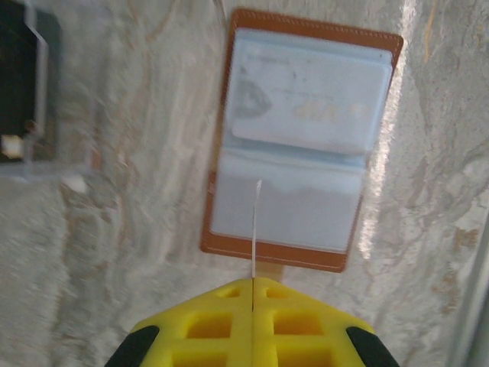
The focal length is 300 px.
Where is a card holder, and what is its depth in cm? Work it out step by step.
Pixel: (280, 137)
Edges: (279, 263), (318, 22)
Apparent size = √((318 - 279)² + (263 - 22)²) = 244 px
True size ≈ 15.7 cm
Depth = focal length · true size / apparent size = 300 · 15.7 / 244 = 19.3 cm
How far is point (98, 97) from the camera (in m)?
0.20
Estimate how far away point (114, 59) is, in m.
0.19
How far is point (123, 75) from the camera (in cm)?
19.3
